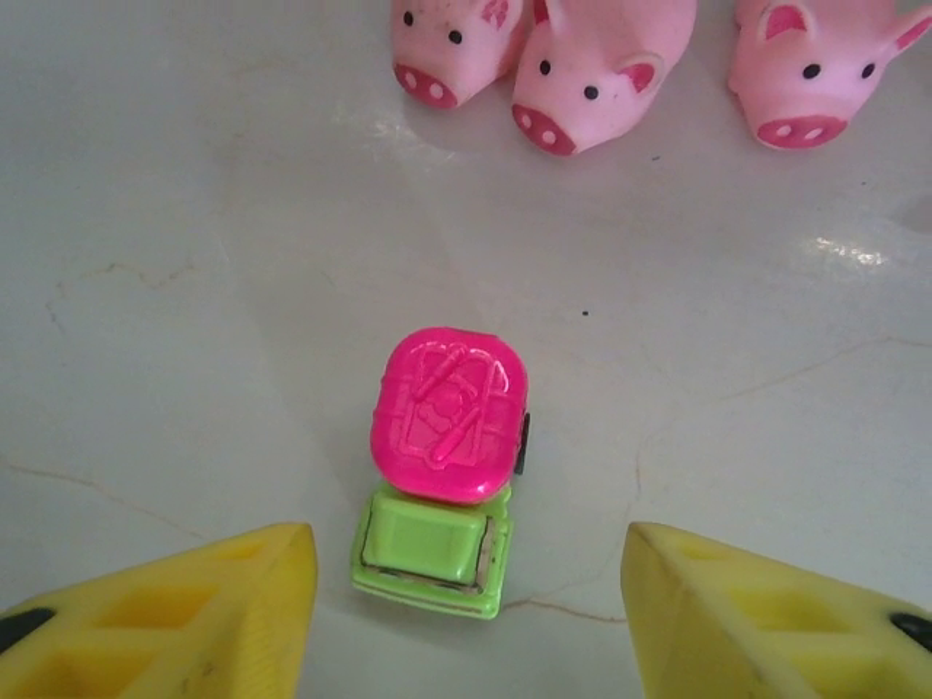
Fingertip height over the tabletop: 2.8 cm.
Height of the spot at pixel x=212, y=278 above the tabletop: 0.0 cm.
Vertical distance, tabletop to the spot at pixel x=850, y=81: 2.0 cm.
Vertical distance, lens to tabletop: 12.6 cm.
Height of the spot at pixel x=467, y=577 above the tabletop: 2.8 cm.
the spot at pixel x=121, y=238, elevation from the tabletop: 0.0 cm.
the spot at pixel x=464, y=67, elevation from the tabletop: 1.6 cm.
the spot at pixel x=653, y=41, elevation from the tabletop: 2.3 cm.
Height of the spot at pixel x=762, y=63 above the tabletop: 1.7 cm.
